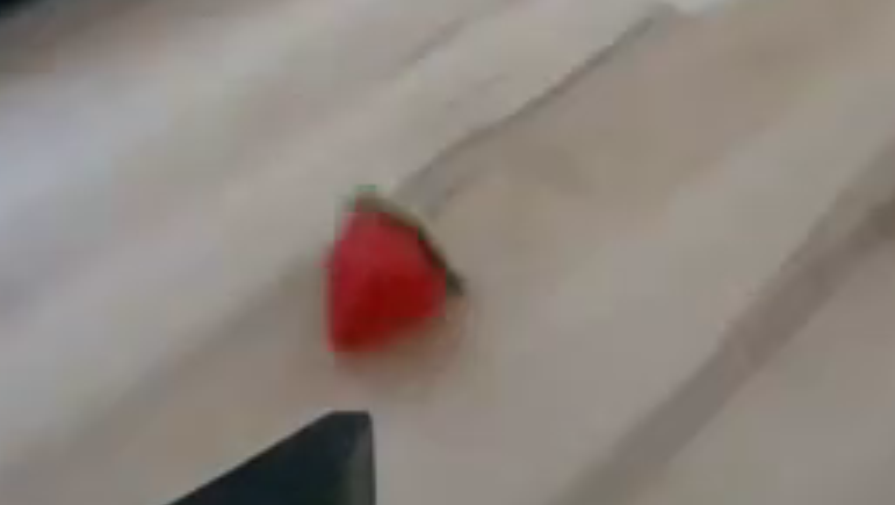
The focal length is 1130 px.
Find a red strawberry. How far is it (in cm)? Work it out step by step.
Location: (391, 283)
Edge pixels: (391, 207), (391, 339)
Span in the image = 339 - 207 = 132 px
Actual span ≈ 3.6 cm
Distance = focal length * actual span / span in the image = 1130 * 3.6 / 132 = 30.8 cm
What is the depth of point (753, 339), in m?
0.328
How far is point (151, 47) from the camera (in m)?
0.353
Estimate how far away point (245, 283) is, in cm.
31.2
